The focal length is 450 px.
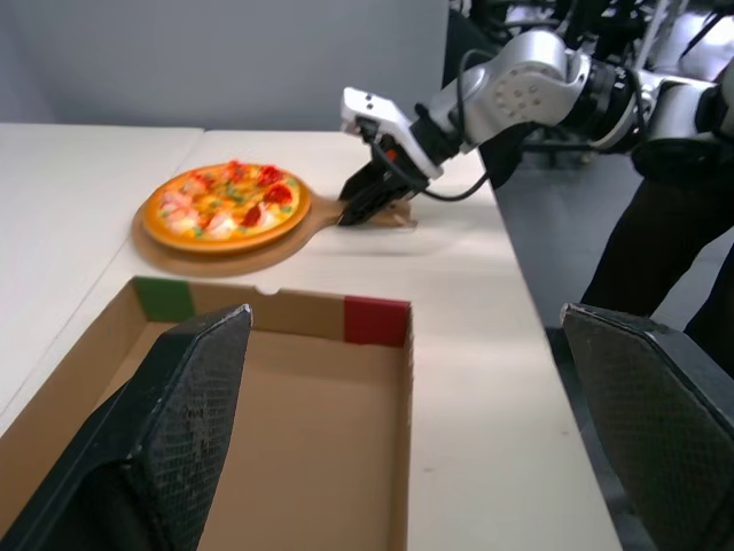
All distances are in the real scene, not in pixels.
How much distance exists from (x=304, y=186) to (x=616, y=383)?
0.421 meters

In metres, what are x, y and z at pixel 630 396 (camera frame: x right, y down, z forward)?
(0.045, 0.021, 0.077)

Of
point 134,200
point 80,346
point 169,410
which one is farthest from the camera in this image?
point 134,200

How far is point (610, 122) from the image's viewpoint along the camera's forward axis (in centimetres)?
36.4

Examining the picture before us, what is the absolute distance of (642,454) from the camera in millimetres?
73

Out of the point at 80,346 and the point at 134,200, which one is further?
the point at 134,200

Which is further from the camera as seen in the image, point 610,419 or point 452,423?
point 452,423

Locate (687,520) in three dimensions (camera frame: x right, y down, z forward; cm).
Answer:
(4.6, 3.5, 6.4)

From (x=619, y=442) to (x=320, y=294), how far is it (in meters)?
0.257

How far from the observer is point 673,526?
6.7 cm

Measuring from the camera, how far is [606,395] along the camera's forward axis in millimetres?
85

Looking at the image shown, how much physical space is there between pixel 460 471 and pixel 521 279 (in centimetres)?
19.8

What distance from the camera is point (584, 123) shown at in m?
0.369

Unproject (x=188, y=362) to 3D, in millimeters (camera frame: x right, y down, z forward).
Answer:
(-27, 13, 69)

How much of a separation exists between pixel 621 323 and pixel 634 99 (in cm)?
35.3

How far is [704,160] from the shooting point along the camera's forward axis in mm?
341

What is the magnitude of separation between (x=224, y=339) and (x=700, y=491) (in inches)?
3.03

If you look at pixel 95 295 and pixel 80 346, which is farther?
pixel 95 295

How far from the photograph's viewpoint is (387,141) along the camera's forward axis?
1.331 ft

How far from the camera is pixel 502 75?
13.67 inches

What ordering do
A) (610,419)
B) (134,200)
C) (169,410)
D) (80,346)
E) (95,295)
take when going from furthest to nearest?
(134,200)
(95,295)
(80,346)
(610,419)
(169,410)

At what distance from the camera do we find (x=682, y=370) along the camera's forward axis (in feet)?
0.217
